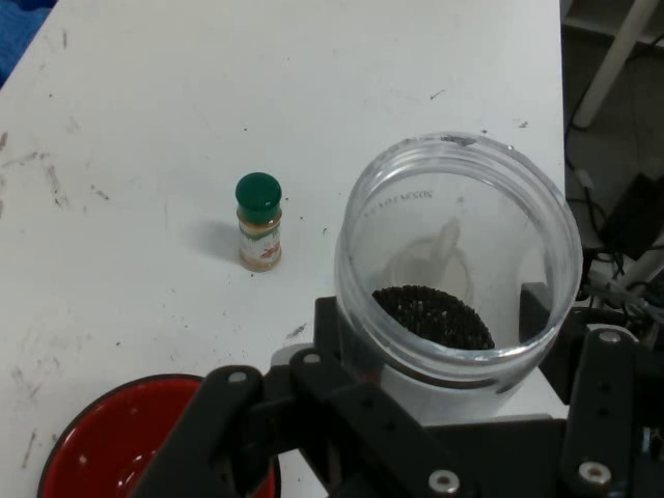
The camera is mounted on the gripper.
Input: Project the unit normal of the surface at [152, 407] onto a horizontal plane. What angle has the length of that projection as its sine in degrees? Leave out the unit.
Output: 59
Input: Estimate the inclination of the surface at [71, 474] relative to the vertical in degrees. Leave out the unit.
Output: 31
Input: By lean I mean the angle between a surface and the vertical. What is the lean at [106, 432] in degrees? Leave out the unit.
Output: 31
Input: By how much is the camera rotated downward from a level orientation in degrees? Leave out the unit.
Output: 58
